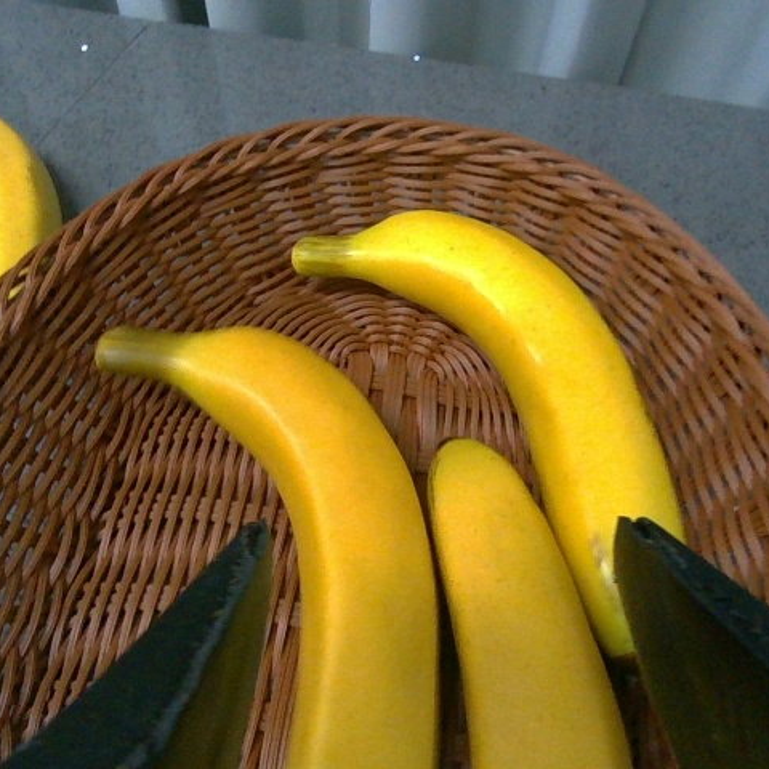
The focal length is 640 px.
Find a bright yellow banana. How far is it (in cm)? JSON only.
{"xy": [540, 704], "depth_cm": 15.5}
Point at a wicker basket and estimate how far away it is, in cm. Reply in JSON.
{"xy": [45, 497], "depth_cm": 20.4}
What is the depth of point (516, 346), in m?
0.225
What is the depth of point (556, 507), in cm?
19.9
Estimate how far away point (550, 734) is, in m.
0.150
